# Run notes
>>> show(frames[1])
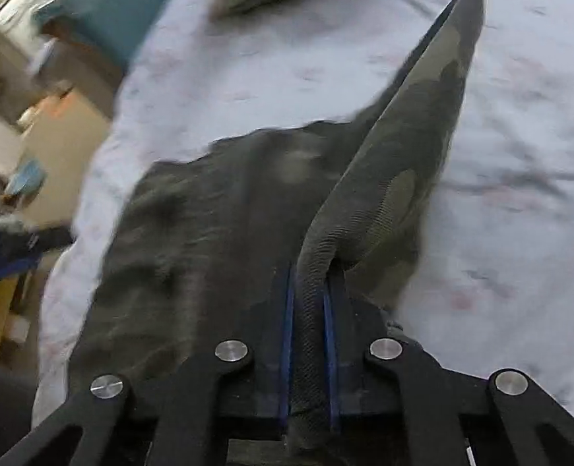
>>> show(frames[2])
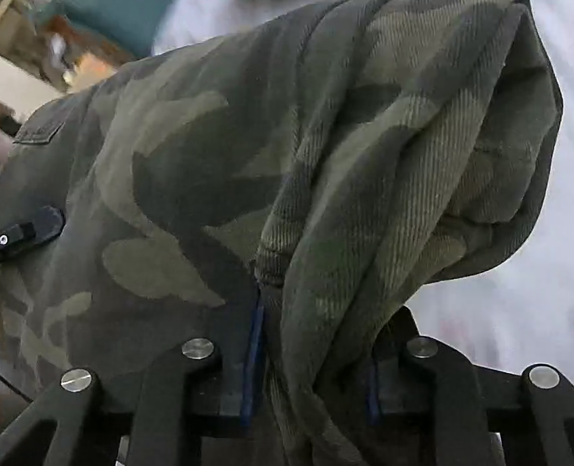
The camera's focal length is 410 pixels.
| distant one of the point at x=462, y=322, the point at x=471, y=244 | point at x=462, y=322 |
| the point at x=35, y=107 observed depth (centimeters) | 210.8 |
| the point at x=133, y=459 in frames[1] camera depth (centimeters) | 6.9 |
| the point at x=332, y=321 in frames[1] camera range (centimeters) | 9.4 |
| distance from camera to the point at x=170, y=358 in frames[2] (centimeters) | 7.7 |
